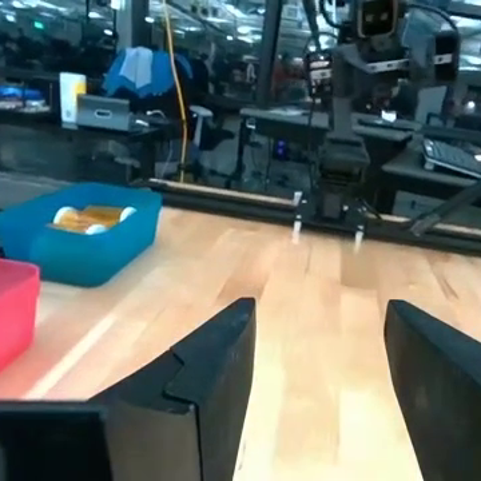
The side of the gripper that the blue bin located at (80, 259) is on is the left.
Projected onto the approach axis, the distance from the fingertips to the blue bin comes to 342 mm.
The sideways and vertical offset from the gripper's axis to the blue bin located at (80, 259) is 235 mm left and 120 mm down.
